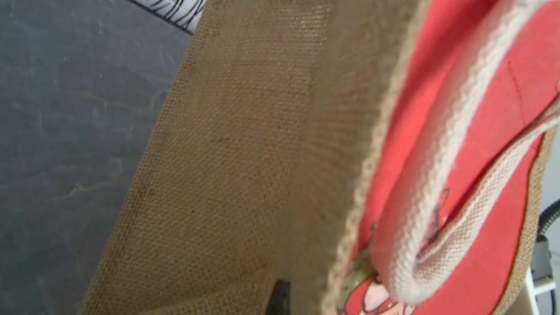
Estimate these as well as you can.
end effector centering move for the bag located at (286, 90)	left 0.1 inches; up 1.5 inches
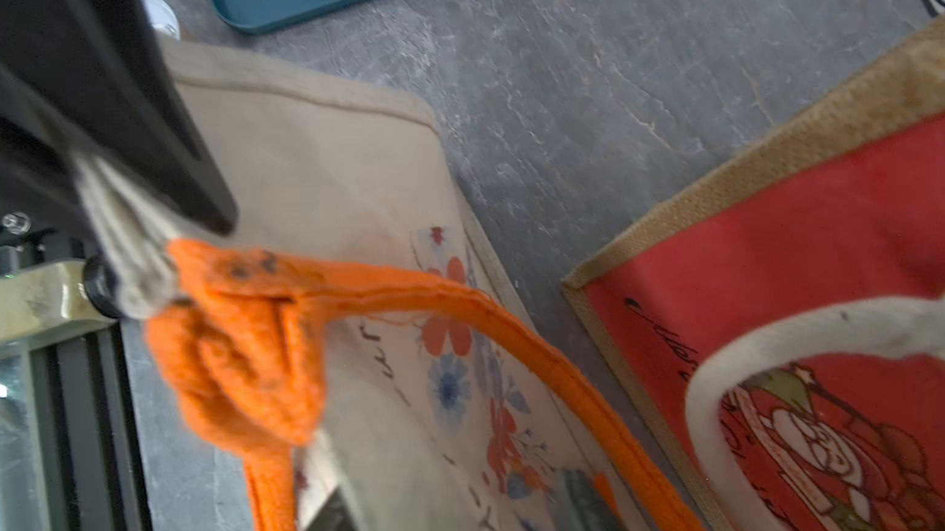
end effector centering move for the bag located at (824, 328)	right 3.8 inches; up 0.9 inches
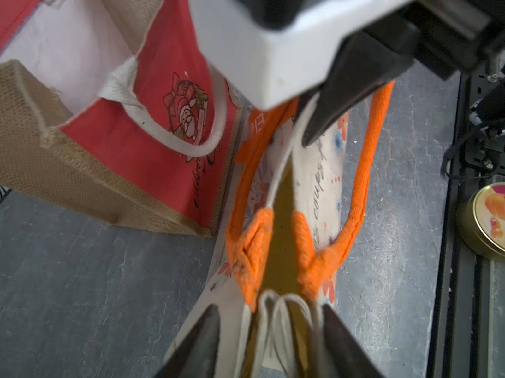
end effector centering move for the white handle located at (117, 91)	left 3.9 inches; up 3.2 inches
